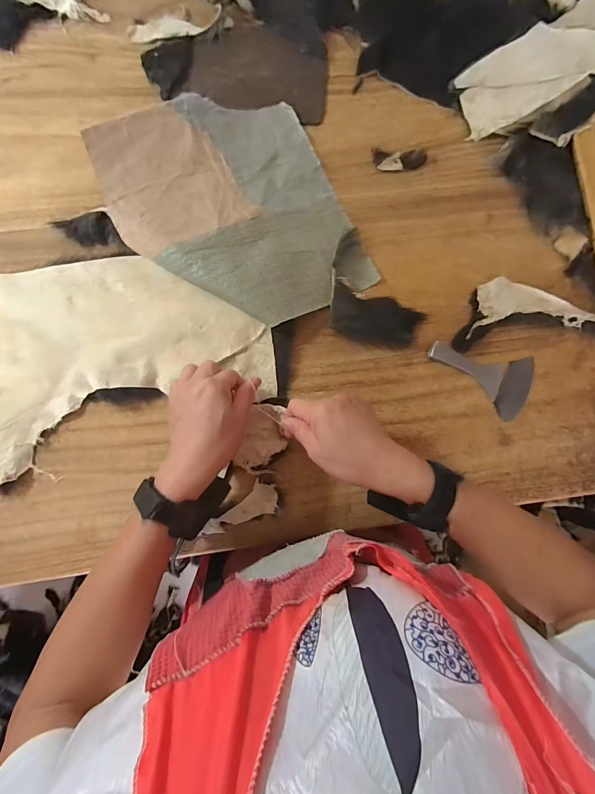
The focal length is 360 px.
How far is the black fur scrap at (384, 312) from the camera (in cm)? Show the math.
Opposite edges: (335, 251), (411, 344)
Physical size ≈ 15.2 cm
Apparent size = √((411 - 335)² + (344 - 251)²) = 120 px
Depth = focal length · physical size / apparent size = 360 · 15.2 / 120 = 45.6 cm
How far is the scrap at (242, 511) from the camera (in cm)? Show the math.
Opposite edges: (207, 535), (266, 483)
Physical size ≈ 9.4 cm
Apparent size = √((266 - 207)² + (535 - 483)²) = 79 px
Depth = focal length · physical size / apparent size = 360 · 9.4 / 79 = 42.8 cm
